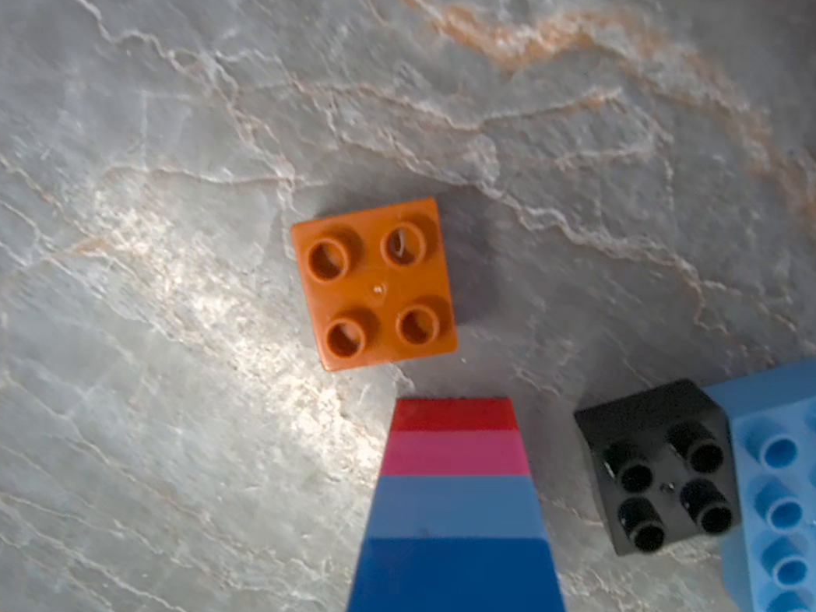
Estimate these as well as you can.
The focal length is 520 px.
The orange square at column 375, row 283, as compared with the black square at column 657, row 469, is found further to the left in the image.
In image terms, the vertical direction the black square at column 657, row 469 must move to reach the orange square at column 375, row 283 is up.
